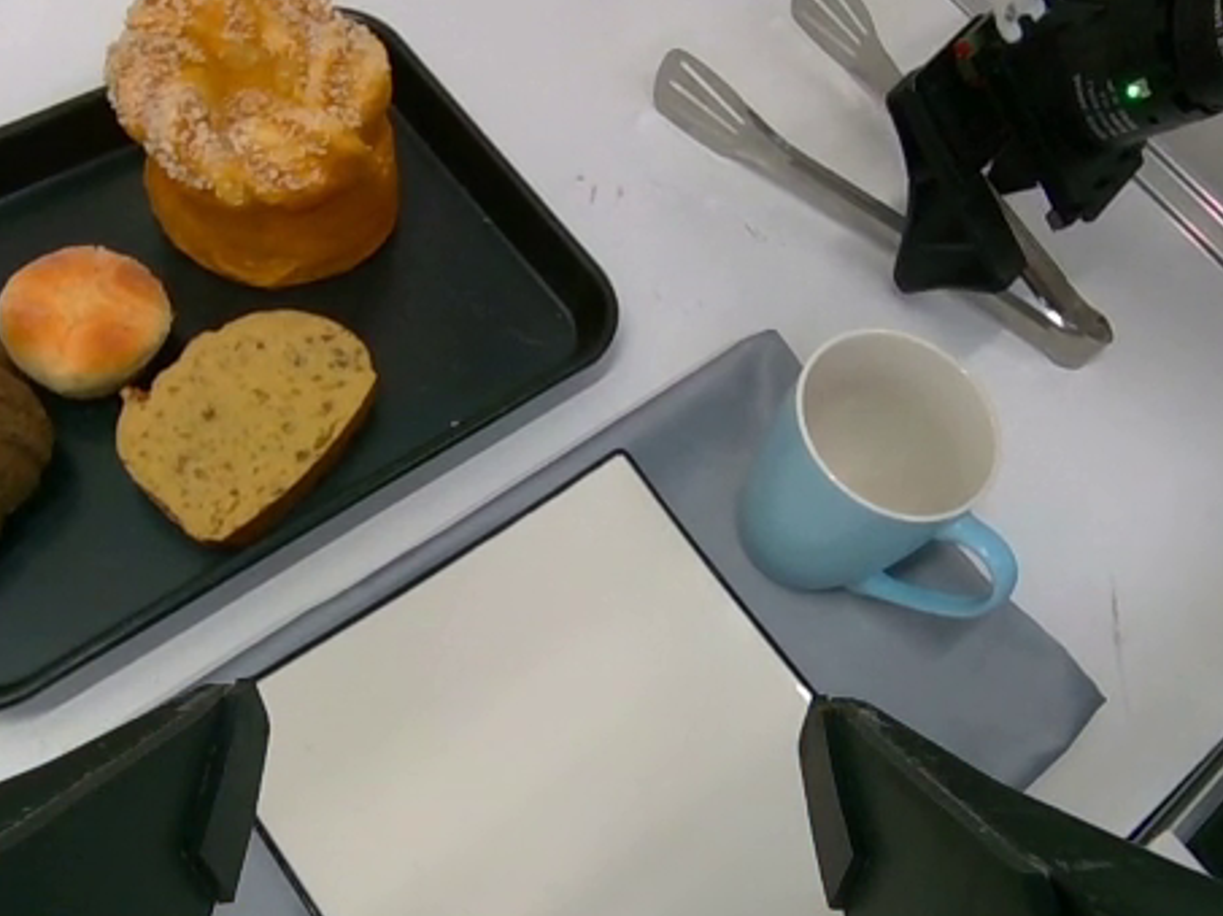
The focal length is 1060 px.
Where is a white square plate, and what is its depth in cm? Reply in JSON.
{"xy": [514, 644], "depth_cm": 43.1}
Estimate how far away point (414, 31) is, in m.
0.56
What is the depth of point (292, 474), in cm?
43.2
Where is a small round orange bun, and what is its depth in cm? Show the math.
Pixel: (82, 317)
Endpoints: (26, 375), (139, 262)
Apparent size = √((139 - 26)² + (375 - 262)²) = 160 px
Real size ≈ 6.6 cm
Depth = focal length · real size / apparent size = 1060 · 6.6 / 160 = 43.7 cm
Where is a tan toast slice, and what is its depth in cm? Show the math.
Pixel: (241, 420)
Endpoints: (152, 502), (342, 325)
Apparent size = √((342 - 152)² + (502 - 325)²) = 260 px
Real size ≈ 11.1 cm
Depth = focal length · real size / apparent size = 1060 · 11.1 / 260 = 45.3 cm
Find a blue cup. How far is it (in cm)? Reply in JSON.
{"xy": [878, 468], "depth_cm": 44.7}
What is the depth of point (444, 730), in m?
0.41
